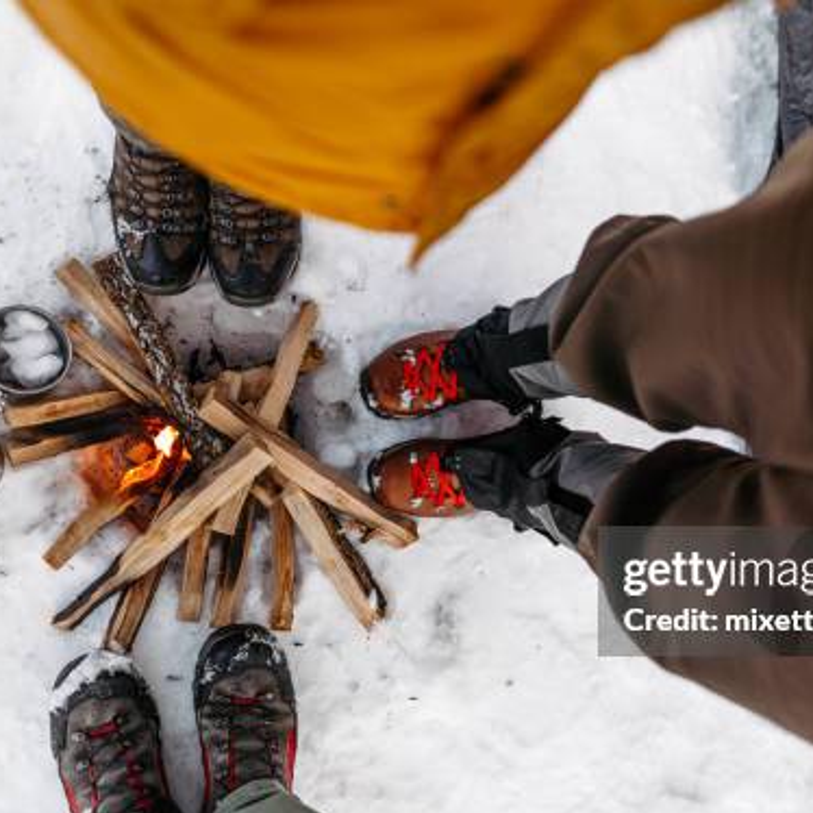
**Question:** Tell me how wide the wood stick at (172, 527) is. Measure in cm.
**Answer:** 4.0 cm.

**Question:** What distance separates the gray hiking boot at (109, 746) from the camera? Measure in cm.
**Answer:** 159.4 cm.

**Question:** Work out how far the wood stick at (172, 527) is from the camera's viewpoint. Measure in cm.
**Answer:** 154.4 cm.

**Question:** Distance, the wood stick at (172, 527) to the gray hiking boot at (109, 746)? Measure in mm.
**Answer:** 303 mm.

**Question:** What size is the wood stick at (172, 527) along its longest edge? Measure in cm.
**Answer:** 33.5 cm.

